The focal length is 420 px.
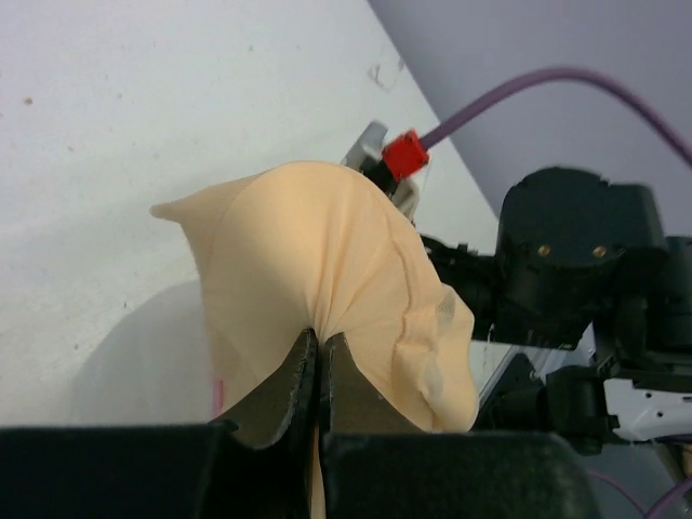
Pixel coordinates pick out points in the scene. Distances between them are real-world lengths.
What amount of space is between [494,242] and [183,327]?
501mm

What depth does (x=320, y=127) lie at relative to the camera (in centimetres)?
52.1

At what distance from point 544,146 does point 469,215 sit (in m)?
0.16

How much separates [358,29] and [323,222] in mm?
600

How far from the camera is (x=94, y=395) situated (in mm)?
300

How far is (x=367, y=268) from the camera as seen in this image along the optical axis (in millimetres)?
144

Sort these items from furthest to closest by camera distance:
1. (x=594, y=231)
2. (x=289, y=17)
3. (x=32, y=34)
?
(x=289, y=17)
(x=32, y=34)
(x=594, y=231)

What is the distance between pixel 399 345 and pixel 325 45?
54.7 cm

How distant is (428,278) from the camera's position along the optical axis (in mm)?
153

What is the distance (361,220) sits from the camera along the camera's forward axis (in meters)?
0.15

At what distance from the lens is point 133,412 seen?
310 millimetres

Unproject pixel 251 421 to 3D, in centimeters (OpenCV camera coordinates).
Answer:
(-1.8, 2.7, 7.3)

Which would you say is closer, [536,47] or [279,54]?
[279,54]

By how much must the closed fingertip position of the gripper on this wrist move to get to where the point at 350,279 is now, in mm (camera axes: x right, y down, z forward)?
(7, -19, -9)

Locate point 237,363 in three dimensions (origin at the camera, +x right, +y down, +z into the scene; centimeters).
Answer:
(-4.3, 3.7, 15.6)

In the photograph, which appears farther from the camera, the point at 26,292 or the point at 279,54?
the point at 279,54

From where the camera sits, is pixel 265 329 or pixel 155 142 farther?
pixel 155 142

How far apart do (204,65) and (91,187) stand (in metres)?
0.19

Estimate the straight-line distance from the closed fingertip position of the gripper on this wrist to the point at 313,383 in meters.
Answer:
0.05

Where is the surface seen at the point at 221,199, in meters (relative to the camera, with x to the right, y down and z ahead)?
(-0.046, -0.022, 0.147)

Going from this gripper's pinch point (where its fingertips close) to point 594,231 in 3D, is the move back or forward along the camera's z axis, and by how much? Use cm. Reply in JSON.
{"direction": "forward", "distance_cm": 3.2}

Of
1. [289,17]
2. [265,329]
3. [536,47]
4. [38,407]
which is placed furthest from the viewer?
[536,47]

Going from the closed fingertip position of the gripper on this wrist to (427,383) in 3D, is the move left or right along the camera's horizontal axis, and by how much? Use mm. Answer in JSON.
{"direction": "right", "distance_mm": 33}

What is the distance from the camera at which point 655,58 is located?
1.757ft

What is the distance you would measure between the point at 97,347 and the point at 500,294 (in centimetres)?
28.5

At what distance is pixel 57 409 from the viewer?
0.934 feet

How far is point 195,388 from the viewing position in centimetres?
34.1
